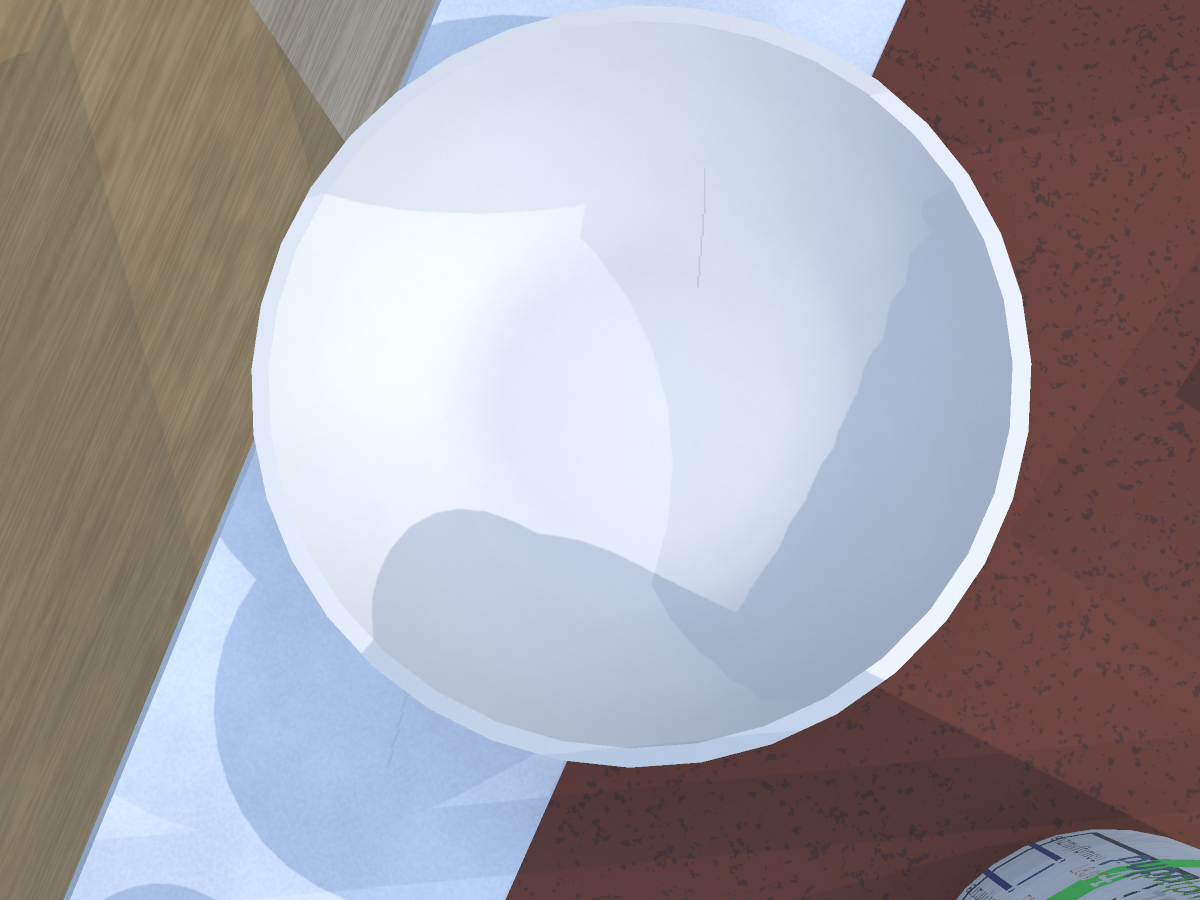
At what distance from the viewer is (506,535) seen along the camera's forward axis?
230 millimetres

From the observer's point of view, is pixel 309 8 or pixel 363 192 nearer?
pixel 363 192

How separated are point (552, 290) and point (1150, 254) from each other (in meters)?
0.116

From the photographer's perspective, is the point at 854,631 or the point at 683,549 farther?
the point at 683,549

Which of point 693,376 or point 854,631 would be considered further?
point 693,376

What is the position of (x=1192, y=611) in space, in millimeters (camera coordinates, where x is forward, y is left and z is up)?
(223, -109, -30)

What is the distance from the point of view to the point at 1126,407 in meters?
0.230

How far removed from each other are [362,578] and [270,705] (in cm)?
4.2

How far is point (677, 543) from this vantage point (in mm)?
228

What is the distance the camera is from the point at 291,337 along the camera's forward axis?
0.702 ft

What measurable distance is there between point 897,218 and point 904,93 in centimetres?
4.0

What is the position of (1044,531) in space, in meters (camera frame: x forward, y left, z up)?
(0.228, -0.083, -0.015)

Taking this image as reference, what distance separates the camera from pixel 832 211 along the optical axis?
0.226 metres

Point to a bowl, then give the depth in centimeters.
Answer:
(641, 386), 23.4 centimeters

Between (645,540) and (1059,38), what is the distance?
13.0 cm

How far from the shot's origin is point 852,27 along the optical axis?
9.74 inches

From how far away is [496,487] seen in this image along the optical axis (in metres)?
0.233

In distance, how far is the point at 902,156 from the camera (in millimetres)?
212
